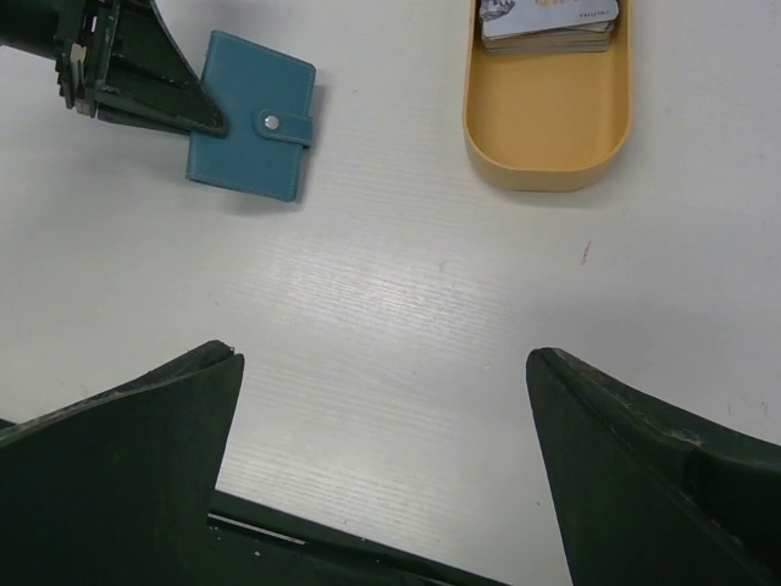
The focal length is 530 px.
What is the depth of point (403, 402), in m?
0.347
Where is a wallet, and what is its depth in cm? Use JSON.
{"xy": [259, 82], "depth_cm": 36.7}
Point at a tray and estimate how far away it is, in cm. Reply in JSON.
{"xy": [547, 103], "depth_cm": 36.6}
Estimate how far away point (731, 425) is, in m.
0.313
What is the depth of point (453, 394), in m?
0.343
